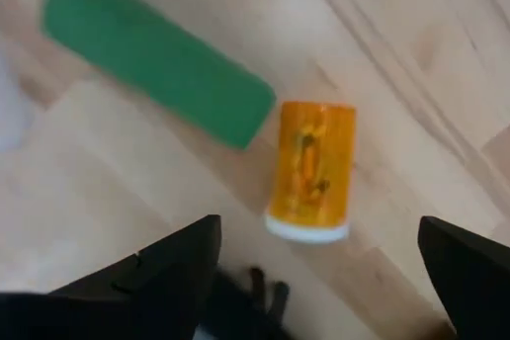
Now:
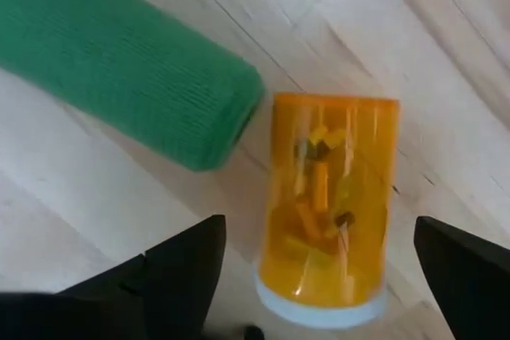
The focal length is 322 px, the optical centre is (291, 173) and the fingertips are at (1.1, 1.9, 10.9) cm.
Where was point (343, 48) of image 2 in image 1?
[324, 76]
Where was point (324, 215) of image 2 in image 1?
[311, 181]
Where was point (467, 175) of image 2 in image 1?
[400, 159]
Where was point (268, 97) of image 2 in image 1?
[277, 104]
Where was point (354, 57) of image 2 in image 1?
[331, 81]
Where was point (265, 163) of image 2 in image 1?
[275, 147]
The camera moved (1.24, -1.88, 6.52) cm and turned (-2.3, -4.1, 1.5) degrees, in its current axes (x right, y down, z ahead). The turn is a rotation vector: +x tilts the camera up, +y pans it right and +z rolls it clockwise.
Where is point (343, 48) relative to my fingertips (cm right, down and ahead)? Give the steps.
Match in image 1: (324, 76)
Lens distortion: small, but the parallax is too slight for a reliable depth
Depth ~ 11.2 cm
Right of the camera = (x - centre x) * depth / focal length = (343 - 291) * 11.2 / 322 = 1.8 cm
Down from the camera = (y - centre y) * depth / focal length = (48 - 173) * 11.2 / 322 = -4.3 cm
From the fingertips = (right, down, depth) - fingertips = (1.8, -4.3, 11.2) - (1.1, 1.9, 10.9) = (0.7, -6.2, 0.3) cm
If I closed now, would that point be between the fingertips? no
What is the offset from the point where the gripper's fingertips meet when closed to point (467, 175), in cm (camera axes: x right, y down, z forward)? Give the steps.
Match in image 1: (400, 159)
Lens distortion: small
Without the rotation = (400, 159) rotated by (2.3, 4.1, -1.5) degrees = (426, 142)
Parallax in x = 426 - 467 = -41 px
Pixels from centre = 426 - 291 = 135 px
Depth = (focal length * move right - pixels from centre * move ahead) / parallax = (322 * 1.24 - 135 * 6.52) / (-41) = (399.28 - 880.2) / (-41) = -480.92 / (-41) = 11.7 cm
Right of the camera = (x - centre x) * depth / focal length = (467 - 291) * 11.7 / 322 = 6.4 cm
Down from the camera = (y - centre y) * depth / focal length = (175 - 173) * 11.7 / 322 = 0.1 cm
From the fingertips = (right, down, depth) - fingertips = (6.4, 0.1, 11.7) - (1.1, 1.9, 10.9) = (5.3, -1.8, 0.8) cm
If I closed now, would that point be between the fingertips? no
